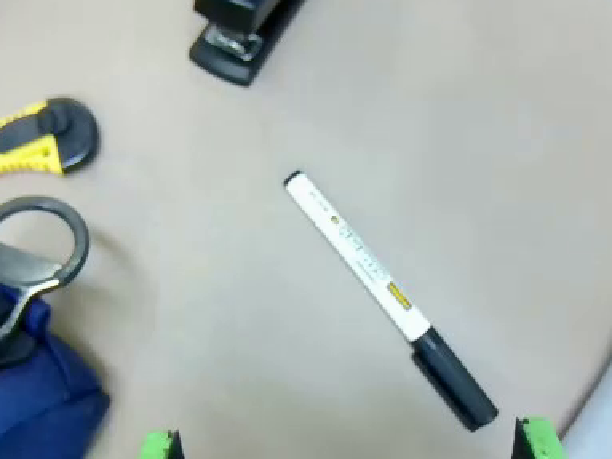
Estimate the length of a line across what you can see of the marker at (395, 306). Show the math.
Physical size ≈ 13.8 cm
Edge pixels: (294, 175), (485, 423)
Apparent size = √((485 - 294)² + (423 - 175)²) = 313 px
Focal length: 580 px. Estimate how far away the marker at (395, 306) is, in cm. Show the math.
Distance = focal length · physical size / apparent size = 580 · 13.8 / 313 = 25.6 cm
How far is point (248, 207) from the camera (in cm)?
24.8
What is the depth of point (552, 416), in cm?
25.6
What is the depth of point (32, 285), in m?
0.176
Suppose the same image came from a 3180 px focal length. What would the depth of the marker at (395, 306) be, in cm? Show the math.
Distance = focal length · physical size / apparent size = 3180 · 13.8 / 313 = 140.2 cm
